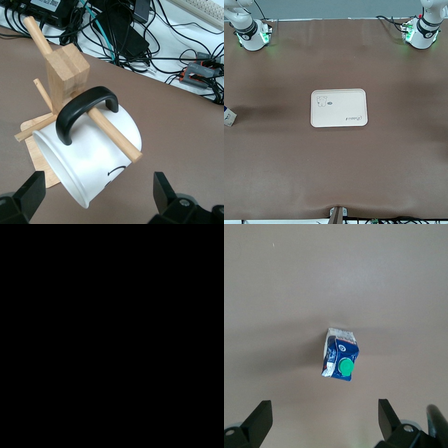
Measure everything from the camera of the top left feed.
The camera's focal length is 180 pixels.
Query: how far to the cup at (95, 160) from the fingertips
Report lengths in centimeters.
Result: Approximately 2.0 centimeters.
